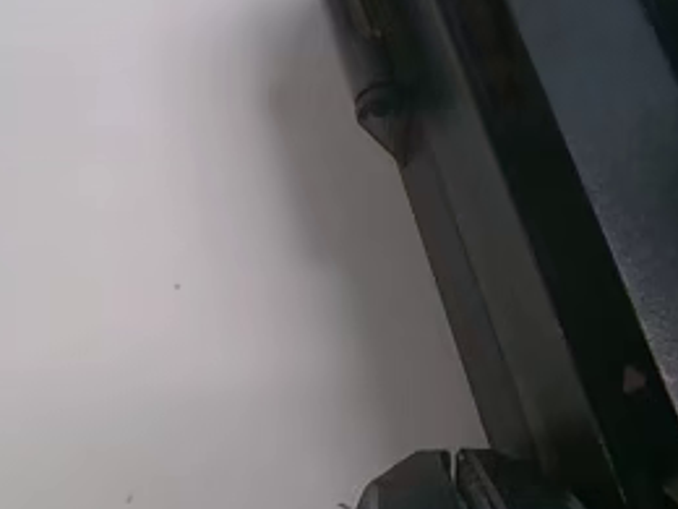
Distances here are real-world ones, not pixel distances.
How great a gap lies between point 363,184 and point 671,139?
4.3 centimetres

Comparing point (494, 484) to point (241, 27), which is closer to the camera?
point (494, 484)

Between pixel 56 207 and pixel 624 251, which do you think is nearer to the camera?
pixel 624 251

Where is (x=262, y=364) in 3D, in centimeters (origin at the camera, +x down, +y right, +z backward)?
(1.2, -0.8, -11.2)

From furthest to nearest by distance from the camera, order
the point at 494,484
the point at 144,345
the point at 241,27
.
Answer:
the point at 241,27
the point at 144,345
the point at 494,484

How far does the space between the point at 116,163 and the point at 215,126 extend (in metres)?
0.013

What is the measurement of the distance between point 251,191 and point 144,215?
0.50 inches

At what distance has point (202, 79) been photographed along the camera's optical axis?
132 millimetres

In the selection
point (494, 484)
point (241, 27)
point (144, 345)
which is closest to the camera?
point (494, 484)

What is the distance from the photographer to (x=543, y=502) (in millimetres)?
78

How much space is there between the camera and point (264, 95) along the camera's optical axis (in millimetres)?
132

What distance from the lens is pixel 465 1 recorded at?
105 millimetres

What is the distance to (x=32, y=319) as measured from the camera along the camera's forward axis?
0.114 meters

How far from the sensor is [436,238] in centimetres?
11.6

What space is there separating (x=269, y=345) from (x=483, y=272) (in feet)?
0.086

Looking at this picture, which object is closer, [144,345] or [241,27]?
[144,345]

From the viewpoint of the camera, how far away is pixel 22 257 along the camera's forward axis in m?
0.118

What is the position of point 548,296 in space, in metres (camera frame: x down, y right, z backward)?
(0.004, 0.018, -0.086)

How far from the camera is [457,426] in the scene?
0.364ft

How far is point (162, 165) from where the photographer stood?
0.411 ft

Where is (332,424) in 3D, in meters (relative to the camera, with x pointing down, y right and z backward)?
(0.018, -0.001, -0.109)

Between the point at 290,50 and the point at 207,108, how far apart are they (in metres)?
0.014

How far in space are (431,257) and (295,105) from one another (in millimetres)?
27
